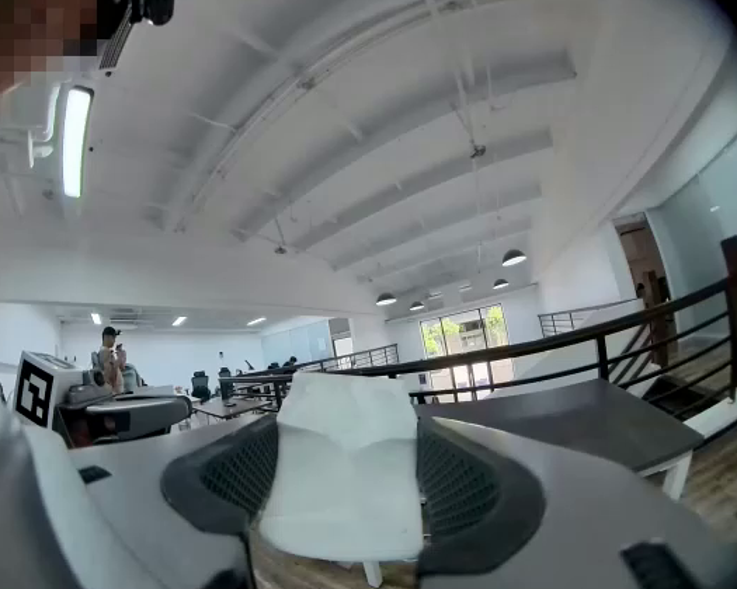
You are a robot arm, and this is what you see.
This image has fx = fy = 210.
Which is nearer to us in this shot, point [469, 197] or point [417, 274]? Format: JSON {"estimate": "point [469, 197]"}
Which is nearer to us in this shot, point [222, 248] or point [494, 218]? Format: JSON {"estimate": "point [222, 248]"}
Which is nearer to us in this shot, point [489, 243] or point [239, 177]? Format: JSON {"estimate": "point [239, 177]"}
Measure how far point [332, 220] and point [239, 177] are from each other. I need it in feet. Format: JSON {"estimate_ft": 6.7}
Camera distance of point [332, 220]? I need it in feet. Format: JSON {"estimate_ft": 13.9}
